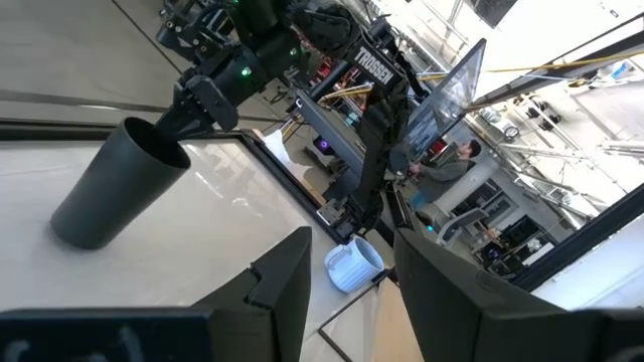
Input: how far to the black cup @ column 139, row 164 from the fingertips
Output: around 0.263 m
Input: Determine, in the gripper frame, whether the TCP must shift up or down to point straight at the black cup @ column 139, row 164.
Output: down
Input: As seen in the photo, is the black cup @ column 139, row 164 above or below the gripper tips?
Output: above
